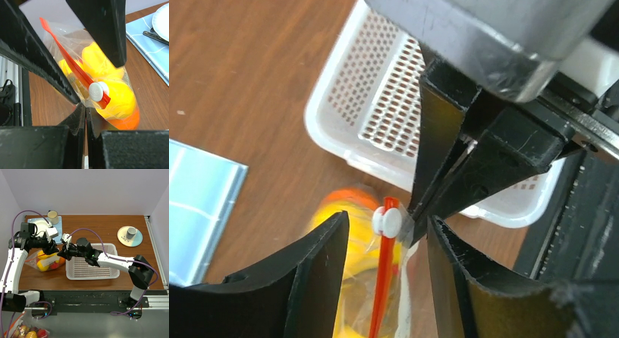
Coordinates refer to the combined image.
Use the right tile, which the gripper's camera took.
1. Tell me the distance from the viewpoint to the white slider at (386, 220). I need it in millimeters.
154mm.
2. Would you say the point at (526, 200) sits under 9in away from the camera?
No.
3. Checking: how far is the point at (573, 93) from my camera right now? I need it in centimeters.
9.0cm.
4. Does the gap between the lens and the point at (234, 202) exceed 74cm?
No.
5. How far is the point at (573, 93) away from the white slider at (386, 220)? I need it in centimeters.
10.0cm.
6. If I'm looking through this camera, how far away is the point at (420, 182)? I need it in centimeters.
15.1cm.
